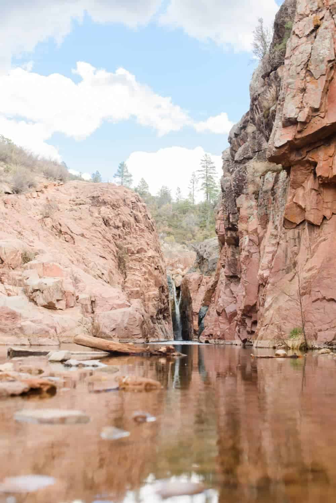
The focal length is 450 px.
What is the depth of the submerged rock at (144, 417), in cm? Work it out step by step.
Edge pixels: (132, 417), (155, 418)
True size: about 17.5 cm
Size in the image = sqrt((155 - 132)^2 + (418 - 417)^2) = 23 px
Distance = focal length * true size / size in the image = 450 * 17.5 / 23 = 342.4 cm
